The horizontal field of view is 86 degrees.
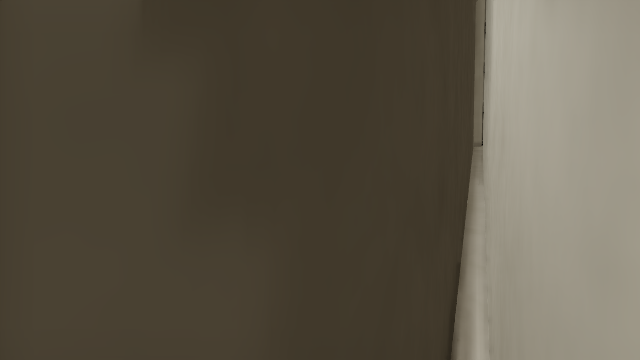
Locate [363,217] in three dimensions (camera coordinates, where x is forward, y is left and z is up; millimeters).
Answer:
(321, -41, -35)

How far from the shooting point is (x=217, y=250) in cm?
14.1

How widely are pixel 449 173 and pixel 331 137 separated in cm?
112.2

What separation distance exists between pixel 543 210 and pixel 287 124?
1.015 feet

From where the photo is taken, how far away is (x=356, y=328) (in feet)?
1.01

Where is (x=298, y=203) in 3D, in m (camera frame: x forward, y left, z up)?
(0.204, 0.013, -0.014)

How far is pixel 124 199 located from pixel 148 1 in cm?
6.4

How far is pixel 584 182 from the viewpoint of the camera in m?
0.22

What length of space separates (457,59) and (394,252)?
1.39 meters

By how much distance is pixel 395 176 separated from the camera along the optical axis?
17.40 inches

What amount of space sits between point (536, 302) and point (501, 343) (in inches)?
23.92

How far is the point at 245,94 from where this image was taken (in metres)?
0.16

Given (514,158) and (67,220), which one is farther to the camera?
(514,158)

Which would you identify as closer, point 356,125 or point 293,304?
point 293,304

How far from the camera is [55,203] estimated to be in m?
0.09

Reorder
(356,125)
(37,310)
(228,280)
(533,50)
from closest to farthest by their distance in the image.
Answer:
(37,310) < (228,280) < (356,125) < (533,50)

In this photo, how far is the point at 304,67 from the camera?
208 mm

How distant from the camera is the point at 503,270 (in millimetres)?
866

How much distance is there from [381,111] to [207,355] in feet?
0.98

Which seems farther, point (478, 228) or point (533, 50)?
point (478, 228)

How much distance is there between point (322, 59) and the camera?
0.23 metres

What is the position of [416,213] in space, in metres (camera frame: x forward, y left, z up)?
(0.600, -0.170, -0.059)

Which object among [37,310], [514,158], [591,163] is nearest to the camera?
[37,310]
